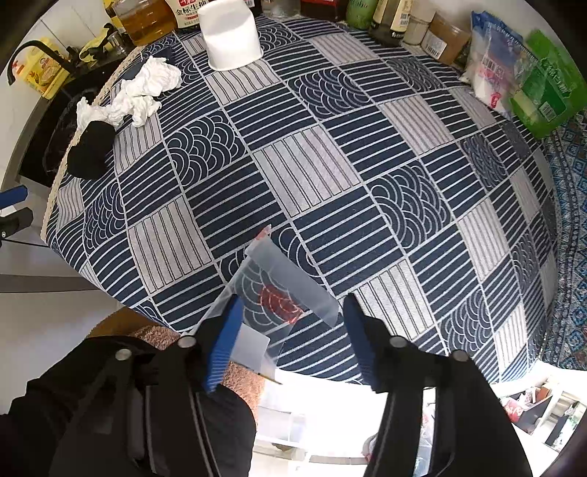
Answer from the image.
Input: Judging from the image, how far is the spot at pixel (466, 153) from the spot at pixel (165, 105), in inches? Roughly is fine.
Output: 15 inches
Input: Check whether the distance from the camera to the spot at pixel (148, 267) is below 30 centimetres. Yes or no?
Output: yes
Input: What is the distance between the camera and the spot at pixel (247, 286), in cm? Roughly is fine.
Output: 18 centimetres
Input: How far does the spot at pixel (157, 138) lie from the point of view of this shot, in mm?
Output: 201 millimetres
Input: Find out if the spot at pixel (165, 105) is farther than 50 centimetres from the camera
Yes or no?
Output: no
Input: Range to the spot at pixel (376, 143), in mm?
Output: 193 millimetres
